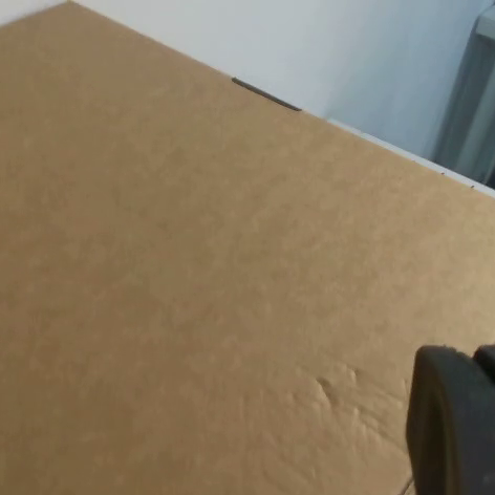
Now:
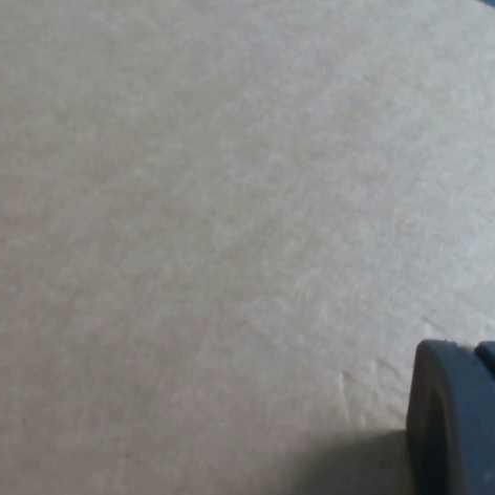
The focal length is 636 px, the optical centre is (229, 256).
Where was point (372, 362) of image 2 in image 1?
[258, 373]
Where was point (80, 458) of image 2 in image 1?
[112, 415]
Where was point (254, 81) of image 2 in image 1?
[215, 216]
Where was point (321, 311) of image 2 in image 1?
[235, 349]
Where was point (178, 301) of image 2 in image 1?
[161, 345]
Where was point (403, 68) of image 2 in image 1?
[310, 201]
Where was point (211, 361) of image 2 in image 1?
[175, 373]
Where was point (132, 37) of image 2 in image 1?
[144, 191]
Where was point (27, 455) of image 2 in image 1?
[89, 413]
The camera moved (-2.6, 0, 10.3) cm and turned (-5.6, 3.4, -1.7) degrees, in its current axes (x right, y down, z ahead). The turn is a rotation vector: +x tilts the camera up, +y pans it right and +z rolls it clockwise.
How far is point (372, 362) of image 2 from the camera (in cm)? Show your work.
Same point in image 1: (258, 373)
Lens distortion: small
Without the rotation = (258, 373) rotated by (5.6, -3.4, 1.7) degrees = (218, 310)
Parallax in x = 218 - 372 = -154 px
Pixels from centre = 218 - 229 = -11 px
Depth = (focal length · move right - pixels from centre · move ahead) / parallax = (636 · (-2.6) - (-11) · 10.3) / (-154) = (-1653.6 - (-113.3)) / (-154) = -1540.3 / (-154) = 10.0 cm
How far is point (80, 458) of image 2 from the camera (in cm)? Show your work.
Same point in image 1: (112, 415)
Lens distortion: small
Without the rotation = (112, 415) rotated by (5.6, -3.4, 1.7) degrees = (71, 348)
Parallax in y = 348 - 458 = -110 px
Pixels from centre = 348 - 256 = 92 px
Depth = (focal length · move down - pixels from centre · move ahead) / parallax = (636 · 0 - 92 · 10.3) / (-110) = (0 - 947.6) / (-110) = -947.6 / (-110) = 8.6 cm
